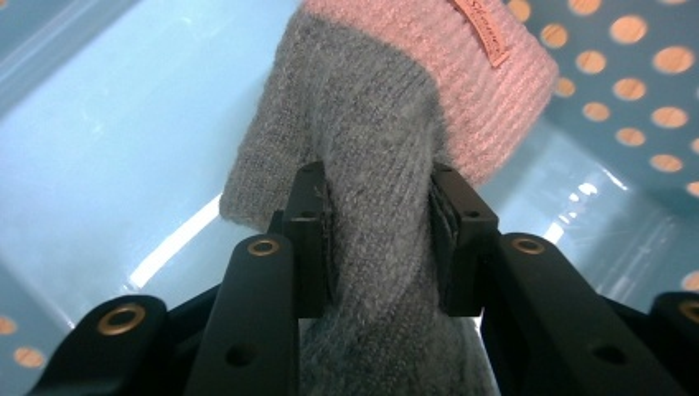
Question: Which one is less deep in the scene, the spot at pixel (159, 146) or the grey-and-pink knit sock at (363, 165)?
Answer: the grey-and-pink knit sock at (363, 165)

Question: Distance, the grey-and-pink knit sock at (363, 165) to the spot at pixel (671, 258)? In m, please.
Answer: roughly 0.136 m

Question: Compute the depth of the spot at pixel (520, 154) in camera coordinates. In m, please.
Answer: roughly 0.157 m

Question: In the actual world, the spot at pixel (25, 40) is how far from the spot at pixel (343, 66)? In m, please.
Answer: roughly 0.167 m

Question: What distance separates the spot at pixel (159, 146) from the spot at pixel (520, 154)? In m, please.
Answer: roughly 0.159 m

